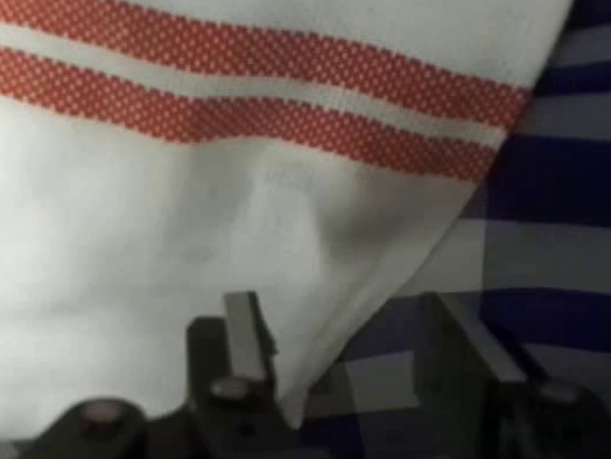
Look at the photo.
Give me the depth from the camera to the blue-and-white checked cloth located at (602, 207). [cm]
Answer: 21.3 centimetres.
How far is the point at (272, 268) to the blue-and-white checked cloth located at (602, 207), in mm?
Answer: 79 millimetres.
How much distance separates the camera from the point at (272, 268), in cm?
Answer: 19.9 centimetres.
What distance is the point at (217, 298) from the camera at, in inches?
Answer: 8.0 inches.
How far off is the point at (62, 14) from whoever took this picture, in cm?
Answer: 17.6 centimetres.
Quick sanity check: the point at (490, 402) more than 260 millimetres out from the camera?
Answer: No.
